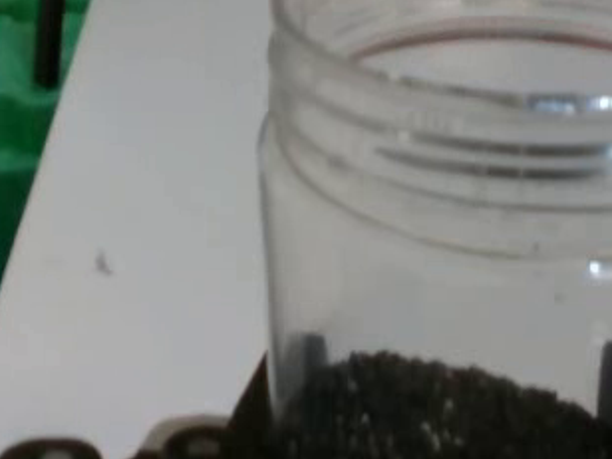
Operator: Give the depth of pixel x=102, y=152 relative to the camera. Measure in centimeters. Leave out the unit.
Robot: 55.2
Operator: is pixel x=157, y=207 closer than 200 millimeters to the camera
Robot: Nope
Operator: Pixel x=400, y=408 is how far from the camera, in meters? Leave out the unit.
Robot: 0.130
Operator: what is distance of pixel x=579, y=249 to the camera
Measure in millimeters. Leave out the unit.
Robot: 116
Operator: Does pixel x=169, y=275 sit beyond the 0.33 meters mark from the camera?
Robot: Yep
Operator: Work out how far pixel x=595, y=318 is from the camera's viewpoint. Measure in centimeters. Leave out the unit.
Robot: 12.0
